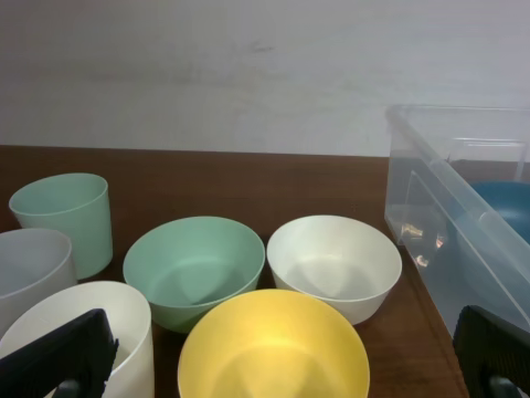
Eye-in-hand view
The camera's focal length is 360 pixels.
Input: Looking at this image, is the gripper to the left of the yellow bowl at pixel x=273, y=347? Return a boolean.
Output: false
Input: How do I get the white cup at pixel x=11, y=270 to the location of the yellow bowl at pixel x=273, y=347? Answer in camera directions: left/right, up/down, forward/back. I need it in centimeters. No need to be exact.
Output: right: 20 cm, down: 6 cm, forward: 1 cm
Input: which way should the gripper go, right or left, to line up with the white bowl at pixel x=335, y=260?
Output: right
